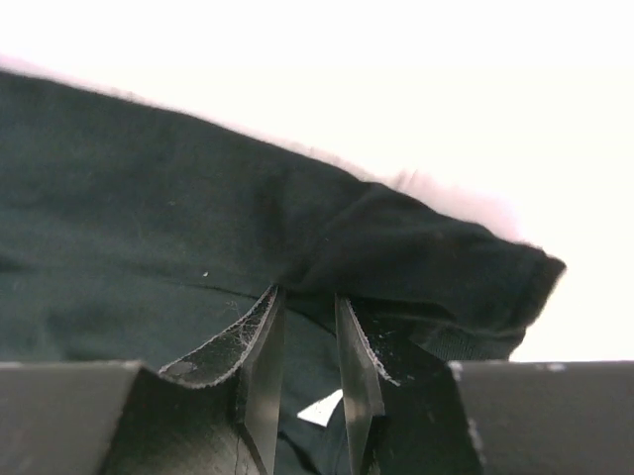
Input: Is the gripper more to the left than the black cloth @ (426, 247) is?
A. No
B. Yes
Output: B.
